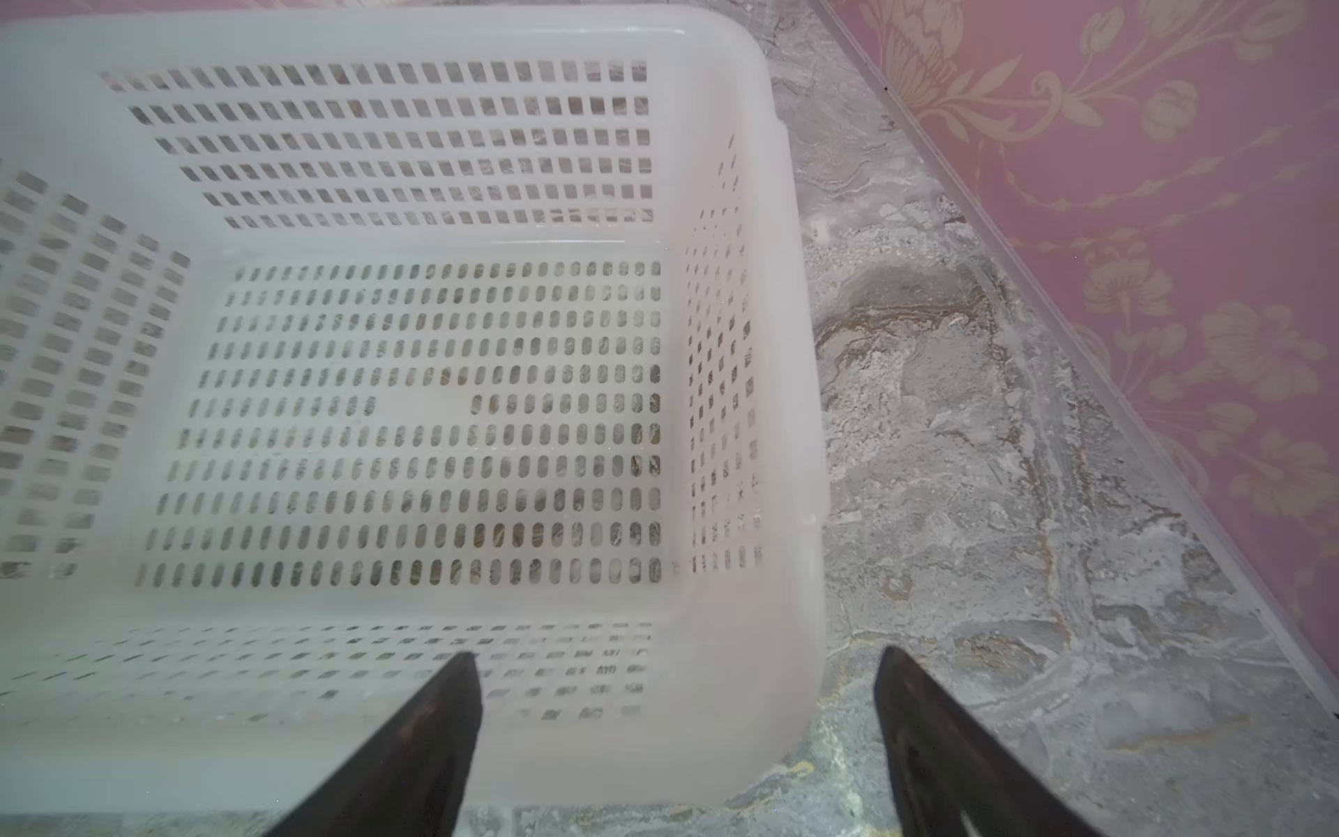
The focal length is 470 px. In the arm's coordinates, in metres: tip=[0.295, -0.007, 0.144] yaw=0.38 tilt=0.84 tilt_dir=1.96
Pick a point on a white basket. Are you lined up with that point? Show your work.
White basket: pixel (797, 434)
Where the gripper would land if lowered vertically: (673, 636)
Gap right in the image ≈ 0.039 m
Gap up in the image ≈ 0.057 m
Image right, in the arm's axes = (cos(yaw), sin(yaw)) = (cos(0.38), sin(0.38)) = (0.929, 0.371)
Image up, in the arm's axes = (-sin(yaw), cos(yaw)) = (-0.371, 0.929)
Move = gap right × image right + gap up × image up = 0.039 × (0.929, 0.371) + 0.057 × (-0.371, 0.929) = (0.015, 0.067) m
Goal = tip + move = (0.295, -0.007) + (0.015, 0.067) = (0.310, 0.060) m
Distance to move = √(0.015² + 0.067²) = 0.069 m
Lined up (within 0.02 m)? 0.069 ≥ 0.02, so no
